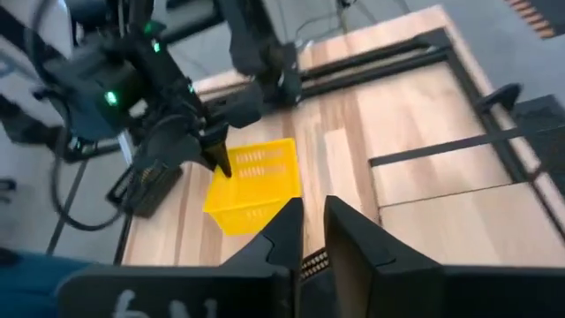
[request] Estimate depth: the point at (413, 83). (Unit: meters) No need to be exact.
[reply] 0.58 metres.
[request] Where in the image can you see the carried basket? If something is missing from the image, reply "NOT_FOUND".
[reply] (252, 185)
